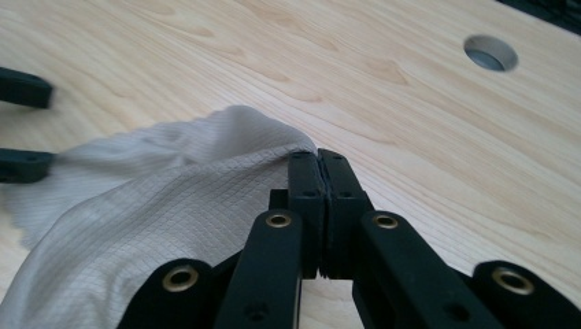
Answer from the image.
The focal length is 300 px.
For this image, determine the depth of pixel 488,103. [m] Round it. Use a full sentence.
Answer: The depth of pixel 488,103 is 0.24 meters.
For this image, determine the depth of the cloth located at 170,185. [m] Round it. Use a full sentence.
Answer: The depth of the cloth located at 170,185 is 0.16 meters.
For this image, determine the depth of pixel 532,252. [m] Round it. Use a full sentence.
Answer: The depth of pixel 532,252 is 0.18 meters.
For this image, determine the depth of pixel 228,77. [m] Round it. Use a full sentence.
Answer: The depth of pixel 228,77 is 0.24 meters.
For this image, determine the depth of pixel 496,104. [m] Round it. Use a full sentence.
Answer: The depth of pixel 496,104 is 0.24 meters.
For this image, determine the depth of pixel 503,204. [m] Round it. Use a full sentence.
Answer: The depth of pixel 503,204 is 0.20 meters.
